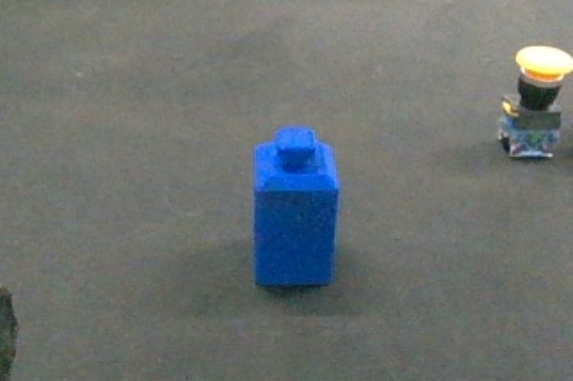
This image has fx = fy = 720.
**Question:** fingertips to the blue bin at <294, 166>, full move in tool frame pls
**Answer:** Right: 2.1 cm, down: 13.7 cm, forward: 26.3 cm.

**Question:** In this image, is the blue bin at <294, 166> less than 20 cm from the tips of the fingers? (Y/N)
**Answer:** N.

